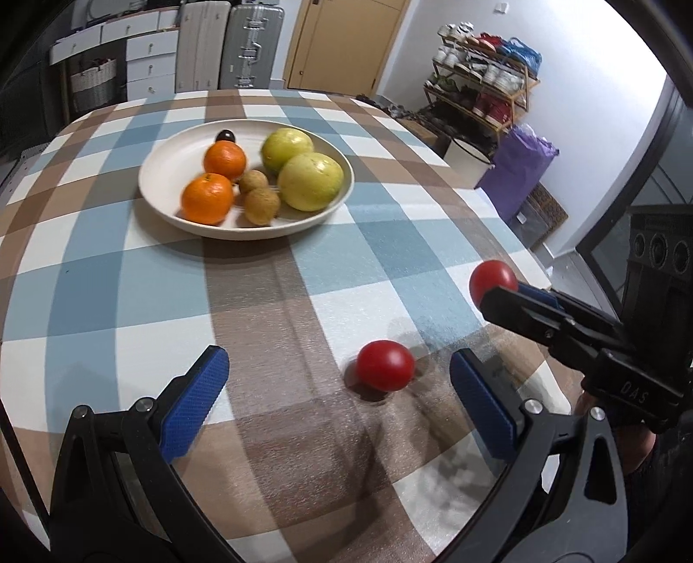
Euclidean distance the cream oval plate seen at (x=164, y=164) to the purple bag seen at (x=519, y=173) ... 66.3 in
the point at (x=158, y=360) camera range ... 5.5 in
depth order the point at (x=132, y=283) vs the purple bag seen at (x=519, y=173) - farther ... the purple bag seen at (x=519, y=173)
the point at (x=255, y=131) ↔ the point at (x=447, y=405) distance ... 15.3 in
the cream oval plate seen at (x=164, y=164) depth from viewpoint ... 9.4 in
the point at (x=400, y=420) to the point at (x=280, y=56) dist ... 118.3 in
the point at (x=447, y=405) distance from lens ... 6.9 in
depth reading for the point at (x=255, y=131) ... 12.6 in
